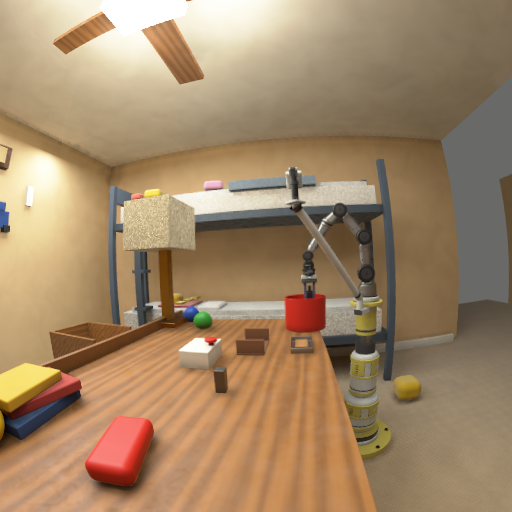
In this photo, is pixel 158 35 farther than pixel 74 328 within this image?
No

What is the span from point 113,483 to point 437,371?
260.8cm

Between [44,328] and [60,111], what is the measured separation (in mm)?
2190

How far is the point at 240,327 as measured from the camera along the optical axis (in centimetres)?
143.7

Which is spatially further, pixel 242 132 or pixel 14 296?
pixel 242 132

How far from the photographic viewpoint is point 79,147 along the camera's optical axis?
8.279 feet

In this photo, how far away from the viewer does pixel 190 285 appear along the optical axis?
3.077m

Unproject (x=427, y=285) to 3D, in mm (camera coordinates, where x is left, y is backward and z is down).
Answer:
(-2051, -2656, 353)

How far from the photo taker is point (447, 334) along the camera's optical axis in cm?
255.5

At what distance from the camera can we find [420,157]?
268.8cm

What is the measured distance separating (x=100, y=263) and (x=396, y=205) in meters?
3.832

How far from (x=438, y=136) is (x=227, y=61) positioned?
273.3cm

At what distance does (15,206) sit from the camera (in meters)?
1.742

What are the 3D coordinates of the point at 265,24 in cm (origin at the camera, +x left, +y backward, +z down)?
(-6.0, -120.6, -147.3)

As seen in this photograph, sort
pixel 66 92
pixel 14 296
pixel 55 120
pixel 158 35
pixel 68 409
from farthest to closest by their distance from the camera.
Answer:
pixel 55 120, pixel 14 296, pixel 66 92, pixel 158 35, pixel 68 409

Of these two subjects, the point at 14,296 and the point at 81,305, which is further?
the point at 81,305

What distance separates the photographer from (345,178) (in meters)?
2.834

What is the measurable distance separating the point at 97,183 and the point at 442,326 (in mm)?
4875

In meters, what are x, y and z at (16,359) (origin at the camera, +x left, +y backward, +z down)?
(2.277, -1.604, 0.984)

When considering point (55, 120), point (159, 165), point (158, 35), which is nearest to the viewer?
point (158, 35)

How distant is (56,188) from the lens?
229.5cm

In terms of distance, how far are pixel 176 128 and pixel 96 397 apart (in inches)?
106.37

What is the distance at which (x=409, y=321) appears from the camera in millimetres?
2679
